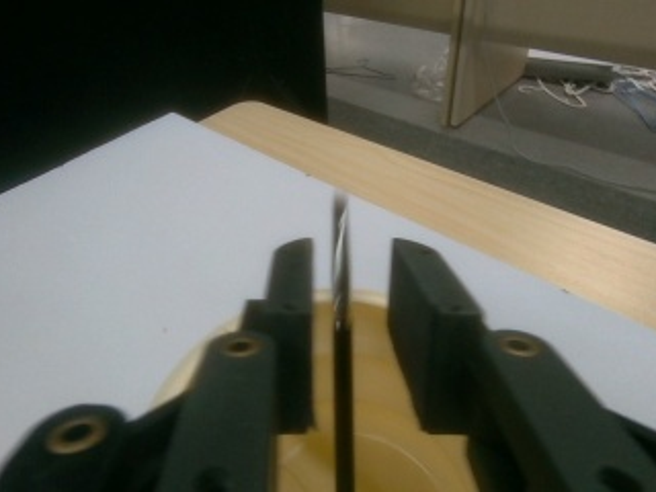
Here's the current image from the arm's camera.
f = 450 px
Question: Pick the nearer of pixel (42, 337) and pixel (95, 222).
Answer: pixel (42, 337)

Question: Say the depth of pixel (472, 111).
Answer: roughly 1.89 m

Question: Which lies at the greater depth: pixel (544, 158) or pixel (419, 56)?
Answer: pixel (419, 56)

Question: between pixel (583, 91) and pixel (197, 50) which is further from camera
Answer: pixel (583, 91)

